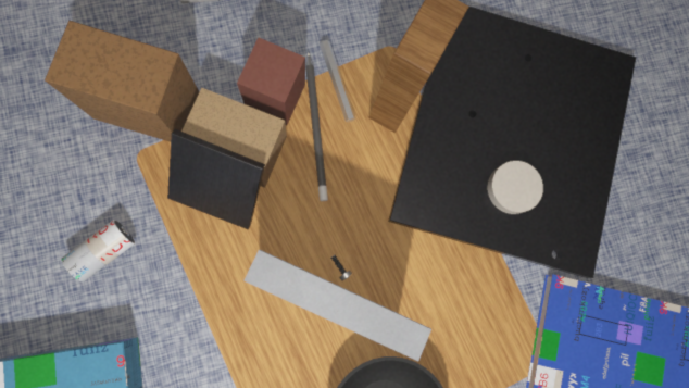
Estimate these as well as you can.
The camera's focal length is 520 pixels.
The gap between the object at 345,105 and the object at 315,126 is 1.1 cm.
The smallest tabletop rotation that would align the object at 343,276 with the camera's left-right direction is 56 degrees.
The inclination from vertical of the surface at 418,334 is 90 degrees.
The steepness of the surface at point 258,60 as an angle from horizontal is 0 degrees.
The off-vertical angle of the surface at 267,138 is 90 degrees.
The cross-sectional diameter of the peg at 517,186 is 4.6 cm.
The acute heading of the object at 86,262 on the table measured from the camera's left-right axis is 39 degrees.
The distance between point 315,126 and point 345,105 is 3.2 cm.
